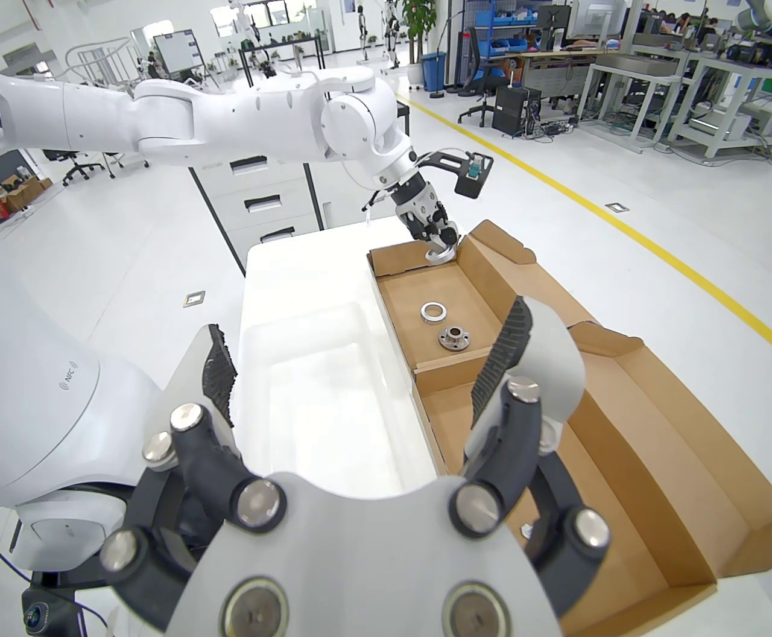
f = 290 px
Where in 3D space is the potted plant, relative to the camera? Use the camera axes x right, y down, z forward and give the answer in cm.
[73.7, -452.4, 444.4]
